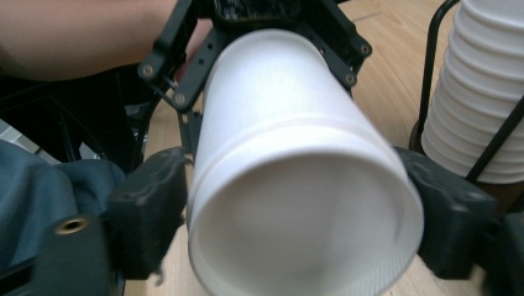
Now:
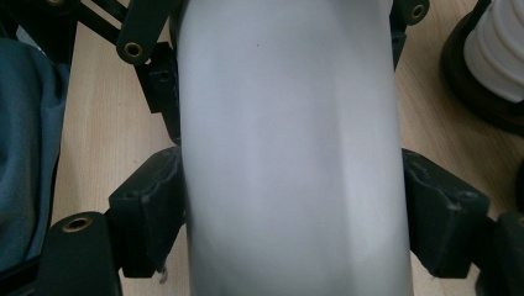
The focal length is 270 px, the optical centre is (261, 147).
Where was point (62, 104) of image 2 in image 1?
hidden
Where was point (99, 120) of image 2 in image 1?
hidden
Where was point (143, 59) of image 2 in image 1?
moved
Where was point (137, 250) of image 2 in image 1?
on the gripper
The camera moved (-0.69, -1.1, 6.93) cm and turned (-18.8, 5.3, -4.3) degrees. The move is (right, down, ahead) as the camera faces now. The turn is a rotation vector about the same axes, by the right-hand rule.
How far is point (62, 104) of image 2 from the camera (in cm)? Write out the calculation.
Match in image 1: hidden, so can't triangulate
Estimated depth ≈ 22.5 cm
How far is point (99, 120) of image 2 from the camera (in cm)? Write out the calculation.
Match in image 1: hidden, so can't triangulate
Estimated depth ≈ 21.0 cm
